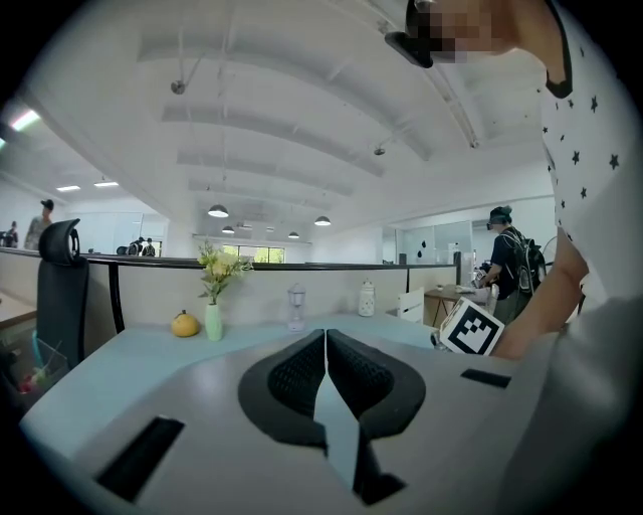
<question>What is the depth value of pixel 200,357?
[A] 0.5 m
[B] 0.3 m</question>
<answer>[B] 0.3 m</answer>
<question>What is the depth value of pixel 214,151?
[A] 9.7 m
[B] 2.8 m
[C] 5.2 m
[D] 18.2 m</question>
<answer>[B] 2.8 m</answer>
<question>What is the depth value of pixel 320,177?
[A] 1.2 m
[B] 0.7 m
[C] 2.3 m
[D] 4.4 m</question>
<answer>[D] 4.4 m</answer>
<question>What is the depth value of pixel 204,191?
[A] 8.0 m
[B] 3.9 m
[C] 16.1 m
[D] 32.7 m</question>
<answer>[B] 3.9 m</answer>
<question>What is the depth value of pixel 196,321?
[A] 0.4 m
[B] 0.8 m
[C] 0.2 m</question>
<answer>[A] 0.4 m</answer>
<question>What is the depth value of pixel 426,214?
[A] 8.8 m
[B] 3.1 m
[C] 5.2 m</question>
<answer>[B] 3.1 m</answer>
